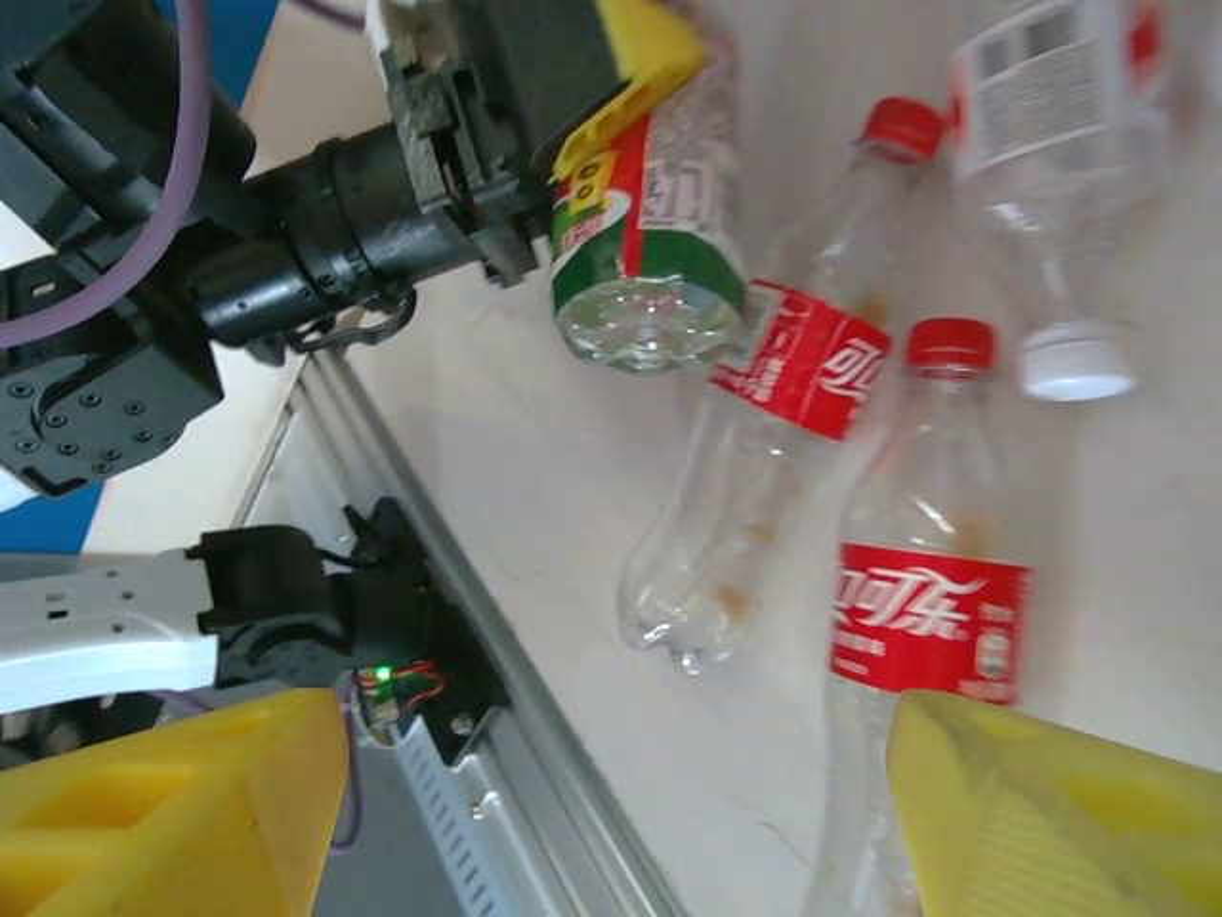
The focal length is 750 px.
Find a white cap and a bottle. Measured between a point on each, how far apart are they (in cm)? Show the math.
White cap: at (1072, 362), depth ≈ 23.1 cm
Bottle: at (783, 400), depth ≈ 28.3 cm
Gap across the image ≈ 7.8 cm
Depth gap = 28.3 − 23.1 = 5.2 cm
Total distance = √(gap across the image² + depth gap²) = √(7.8² + 5.2²) = 9.4 cm
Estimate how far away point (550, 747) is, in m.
0.422
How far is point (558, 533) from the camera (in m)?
0.440
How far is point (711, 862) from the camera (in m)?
0.342
